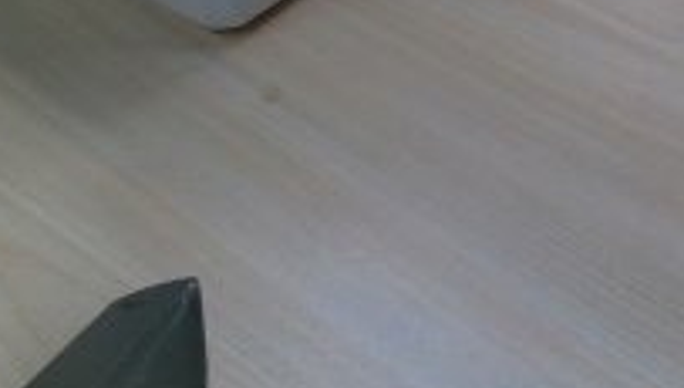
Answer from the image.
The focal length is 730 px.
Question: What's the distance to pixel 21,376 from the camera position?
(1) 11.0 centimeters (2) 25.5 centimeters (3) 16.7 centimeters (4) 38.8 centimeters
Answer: (3)

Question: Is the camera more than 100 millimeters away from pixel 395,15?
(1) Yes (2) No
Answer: (1)

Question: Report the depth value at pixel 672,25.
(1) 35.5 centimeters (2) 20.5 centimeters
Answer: (2)

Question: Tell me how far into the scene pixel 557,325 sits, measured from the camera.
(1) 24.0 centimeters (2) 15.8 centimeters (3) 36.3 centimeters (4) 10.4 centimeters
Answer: (2)

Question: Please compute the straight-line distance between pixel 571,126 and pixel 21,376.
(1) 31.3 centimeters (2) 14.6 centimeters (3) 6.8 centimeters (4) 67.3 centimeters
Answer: (2)

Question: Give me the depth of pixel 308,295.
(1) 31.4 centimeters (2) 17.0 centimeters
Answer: (2)

